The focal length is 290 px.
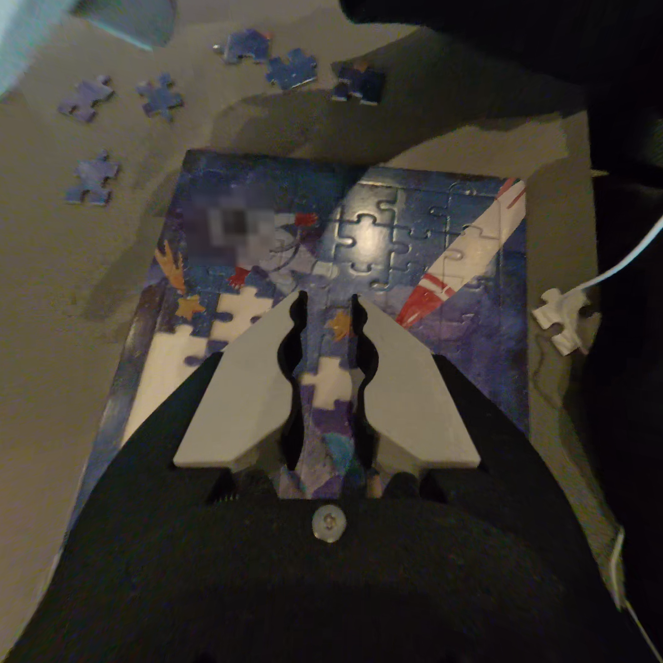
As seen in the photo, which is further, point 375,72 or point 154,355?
point 375,72

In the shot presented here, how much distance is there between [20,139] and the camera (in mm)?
196

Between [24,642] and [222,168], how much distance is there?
0.208 metres

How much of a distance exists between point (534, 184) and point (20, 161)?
0.333 meters

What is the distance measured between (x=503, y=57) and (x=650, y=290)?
186 millimetres

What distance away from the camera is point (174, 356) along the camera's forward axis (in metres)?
0.158

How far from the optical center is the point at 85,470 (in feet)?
0.480

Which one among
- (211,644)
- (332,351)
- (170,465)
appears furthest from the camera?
(332,351)

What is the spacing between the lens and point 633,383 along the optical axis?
128 mm

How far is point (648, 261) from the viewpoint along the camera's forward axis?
13.6cm

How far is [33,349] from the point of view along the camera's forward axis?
162 millimetres

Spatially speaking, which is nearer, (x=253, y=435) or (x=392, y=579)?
(x=392, y=579)

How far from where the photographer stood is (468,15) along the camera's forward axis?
15.2 cm

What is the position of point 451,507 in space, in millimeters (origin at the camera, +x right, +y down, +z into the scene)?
(22, 32, 53)

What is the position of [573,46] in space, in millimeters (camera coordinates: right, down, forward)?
(143, -169, 166)

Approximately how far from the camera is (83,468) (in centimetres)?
14.7

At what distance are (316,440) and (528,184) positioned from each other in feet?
0.642

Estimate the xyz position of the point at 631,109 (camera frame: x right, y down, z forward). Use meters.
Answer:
(0.212, -0.157, 0.199)

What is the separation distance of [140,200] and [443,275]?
7.57 inches

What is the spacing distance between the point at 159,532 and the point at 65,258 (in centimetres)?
19.5

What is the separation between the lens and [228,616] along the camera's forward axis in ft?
0.135

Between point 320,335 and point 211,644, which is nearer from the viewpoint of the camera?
point 211,644

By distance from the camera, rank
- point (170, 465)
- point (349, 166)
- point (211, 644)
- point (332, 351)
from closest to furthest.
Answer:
1. point (211, 644)
2. point (170, 465)
3. point (332, 351)
4. point (349, 166)
